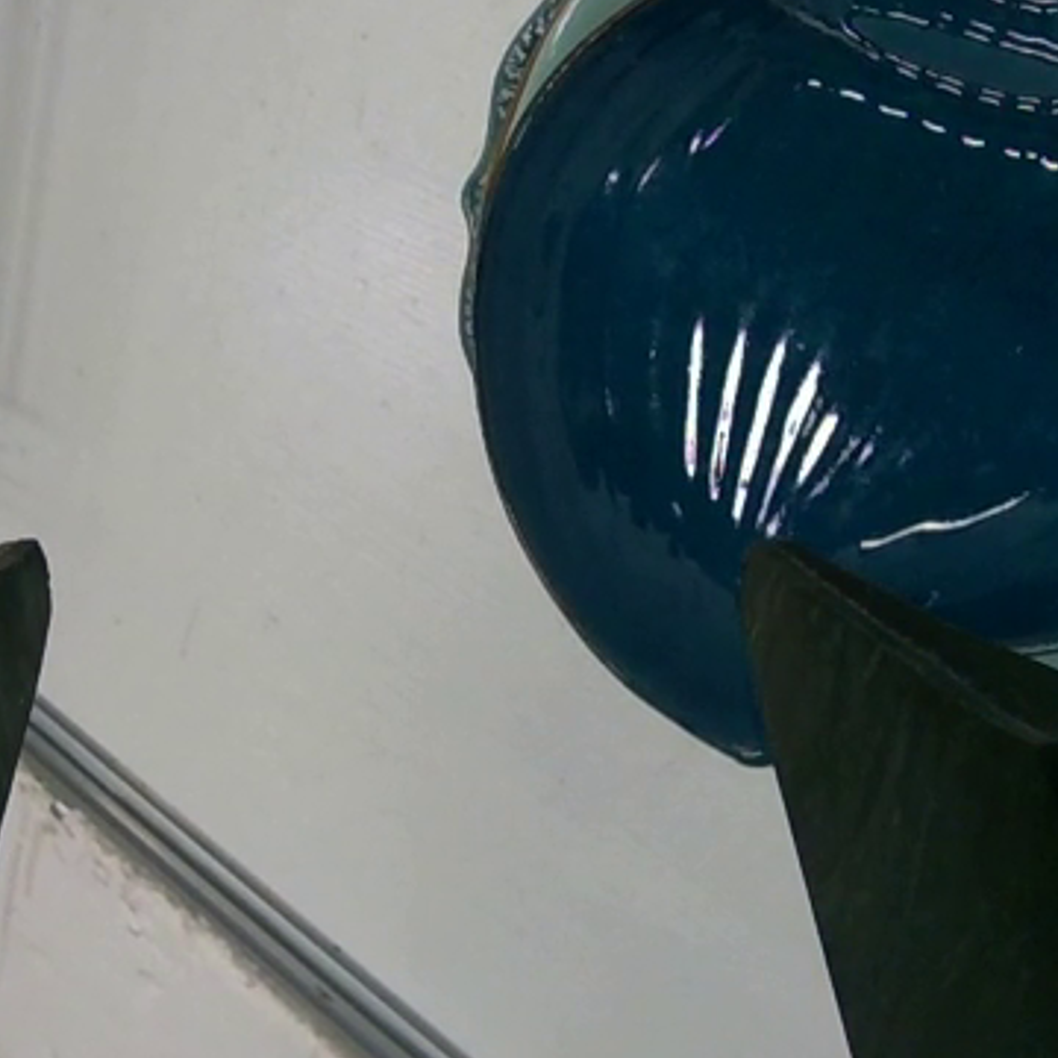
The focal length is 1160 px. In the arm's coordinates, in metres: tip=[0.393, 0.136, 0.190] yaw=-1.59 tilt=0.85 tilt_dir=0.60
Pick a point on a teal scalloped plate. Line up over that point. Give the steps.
Teal scalloped plate: at (918, 263)
Spot straight below the gripper: (703, 409)
Gap right in the picture: about 0.040 m
Gap up in the picture: about 0.034 m
Picture right, in the arm's axes = (cos(yaw), sin(yaw)) = (cos(-1.59), sin(-1.59)) = (-0.019, -1.000)
Picture up, in the arm's axes = (-sin(yaw), cos(yaw)) = (1.000, -0.019)
Move = gap right * picture right + gap up * picture up = 0.040 * (-0.019, -1.000) + 0.034 * (1.000, -0.019) = (0.033, -0.041) m
Target = tip + move = (0.393, 0.136) + (0.033, -0.041) = (0.426, 0.095) m
Distance to move = sqrt(0.033^2 + (-0.041)^2) = 0.053 m
Already lined up (within 0.02 m)? 0.053 >= 0.02, so no
